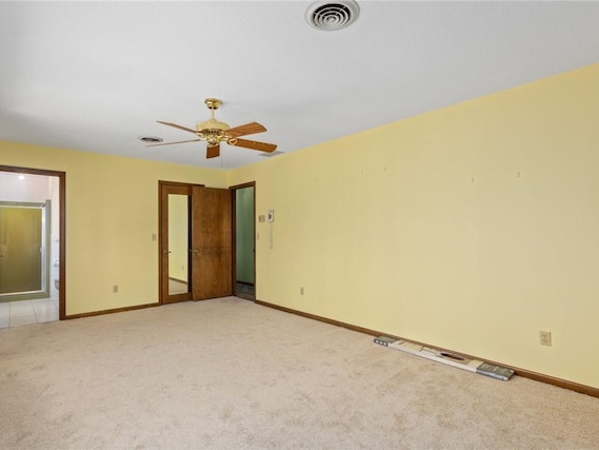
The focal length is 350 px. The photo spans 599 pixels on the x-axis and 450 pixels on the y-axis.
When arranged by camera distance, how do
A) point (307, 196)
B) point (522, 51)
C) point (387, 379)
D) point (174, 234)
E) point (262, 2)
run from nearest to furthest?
point (262, 2), point (522, 51), point (387, 379), point (307, 196), point (174, 234)

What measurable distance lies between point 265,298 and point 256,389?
10.1ft

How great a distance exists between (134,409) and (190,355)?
3.30ft

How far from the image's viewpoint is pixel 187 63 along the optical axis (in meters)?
2.42

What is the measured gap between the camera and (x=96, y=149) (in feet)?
15.8

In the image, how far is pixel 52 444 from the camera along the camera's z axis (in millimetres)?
1957

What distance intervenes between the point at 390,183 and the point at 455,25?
1.98 metres

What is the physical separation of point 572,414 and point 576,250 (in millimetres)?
1146

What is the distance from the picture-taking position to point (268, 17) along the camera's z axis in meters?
1.94

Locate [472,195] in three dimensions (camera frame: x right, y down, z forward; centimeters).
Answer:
(158, -27, 323)

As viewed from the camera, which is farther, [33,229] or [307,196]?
[33,229]

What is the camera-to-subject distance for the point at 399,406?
7.97 ft

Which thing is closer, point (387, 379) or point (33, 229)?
point (387, 379)

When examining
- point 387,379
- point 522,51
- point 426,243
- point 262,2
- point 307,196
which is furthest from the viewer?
point 307,196

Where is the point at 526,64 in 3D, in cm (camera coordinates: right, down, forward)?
(165, -116, 256)

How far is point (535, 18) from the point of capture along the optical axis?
79.3 inches

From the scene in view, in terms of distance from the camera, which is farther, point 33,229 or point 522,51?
point 33,229

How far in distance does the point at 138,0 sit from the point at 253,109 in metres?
1.59

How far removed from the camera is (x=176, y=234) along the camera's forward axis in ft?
19.9

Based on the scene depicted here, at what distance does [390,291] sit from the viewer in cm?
390

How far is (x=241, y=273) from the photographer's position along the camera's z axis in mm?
7912

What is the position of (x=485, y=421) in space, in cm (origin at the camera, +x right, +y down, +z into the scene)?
(119, 125, 225)

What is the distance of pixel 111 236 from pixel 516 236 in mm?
5198
